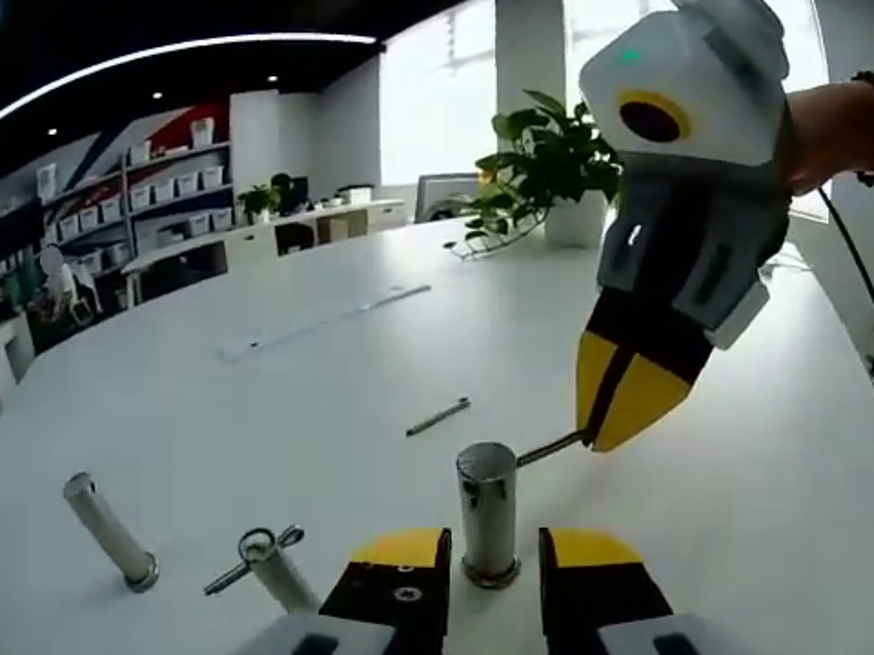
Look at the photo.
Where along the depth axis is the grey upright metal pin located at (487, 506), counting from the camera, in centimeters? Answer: 12.0 centimeters.
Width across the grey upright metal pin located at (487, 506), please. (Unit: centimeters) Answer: 1.9 centimeters.
